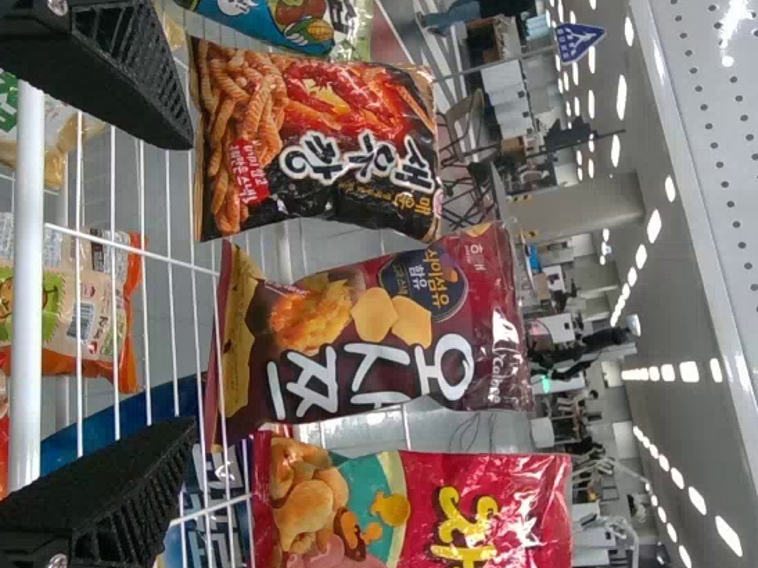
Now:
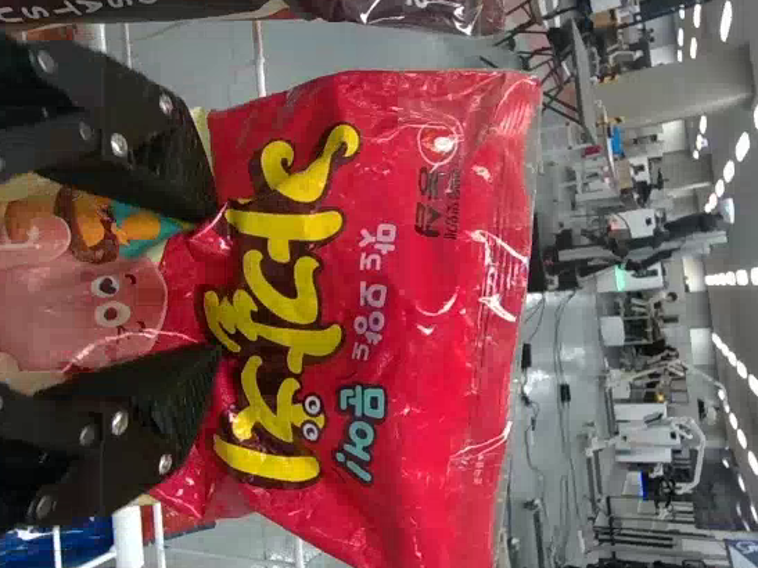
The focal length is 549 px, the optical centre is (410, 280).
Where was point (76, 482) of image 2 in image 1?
out of view
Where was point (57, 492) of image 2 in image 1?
out of view
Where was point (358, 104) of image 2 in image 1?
[480, 458]
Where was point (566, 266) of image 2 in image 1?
hidden
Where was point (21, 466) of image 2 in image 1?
out of view
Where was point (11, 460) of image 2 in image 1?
out of view
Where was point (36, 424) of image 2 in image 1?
on the gripper
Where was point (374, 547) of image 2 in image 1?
out of view
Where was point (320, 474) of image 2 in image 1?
out of view
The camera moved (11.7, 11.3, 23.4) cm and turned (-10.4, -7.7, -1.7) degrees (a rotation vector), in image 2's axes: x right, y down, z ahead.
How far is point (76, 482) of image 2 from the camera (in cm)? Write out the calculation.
Match in image 1: out of view, so can't triangulate
Depth by eye: about 11.4 cm
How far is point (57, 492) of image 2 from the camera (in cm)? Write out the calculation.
Match in image 1: out of view, so can't triangulate
Depth by eye: about 11.0 cm
